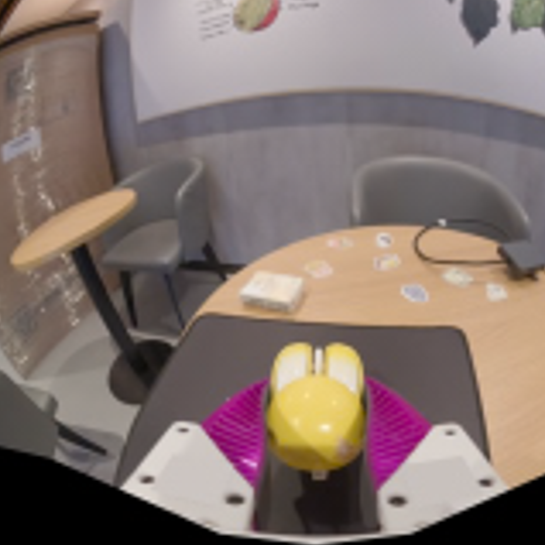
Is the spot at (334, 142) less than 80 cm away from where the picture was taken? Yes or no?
no
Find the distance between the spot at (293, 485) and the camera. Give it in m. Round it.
about 0.17 m
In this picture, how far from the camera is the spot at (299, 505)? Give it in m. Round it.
about 0.16 m
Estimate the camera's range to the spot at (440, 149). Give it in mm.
about 1082 mm
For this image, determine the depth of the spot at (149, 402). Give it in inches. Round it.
about 10 in
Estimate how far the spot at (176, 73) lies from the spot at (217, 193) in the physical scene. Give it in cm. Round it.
about 73 cm
